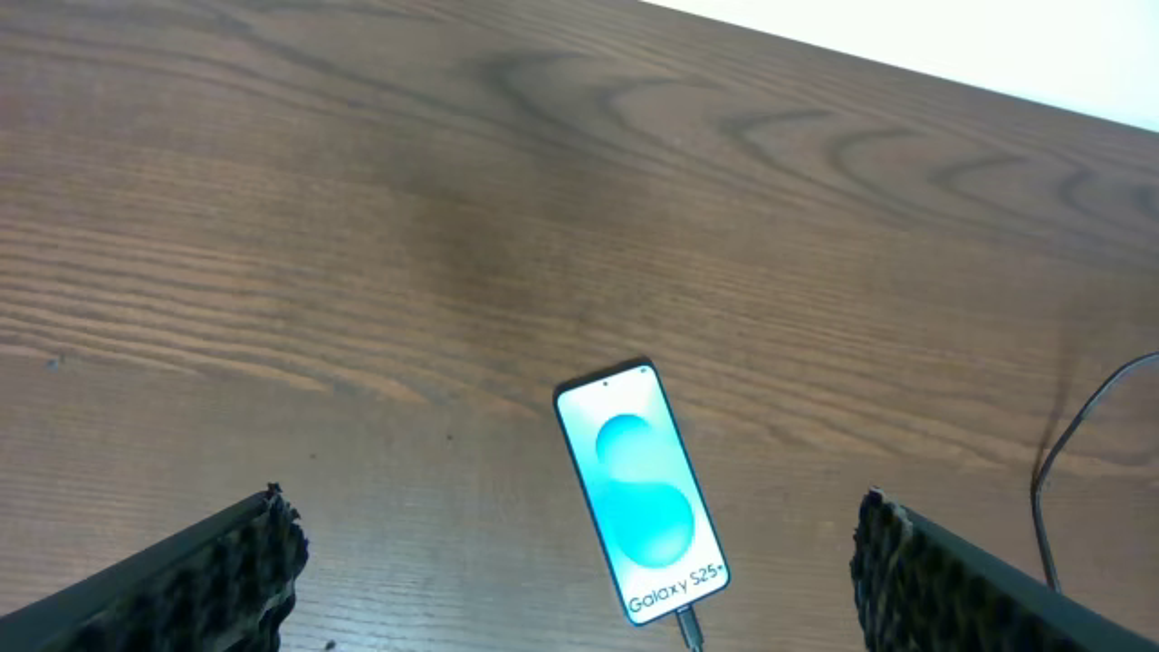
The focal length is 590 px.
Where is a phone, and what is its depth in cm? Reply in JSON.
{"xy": [618, 422], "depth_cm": 39.5}
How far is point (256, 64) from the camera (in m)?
0.411
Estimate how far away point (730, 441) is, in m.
0.421
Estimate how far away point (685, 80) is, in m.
0.484
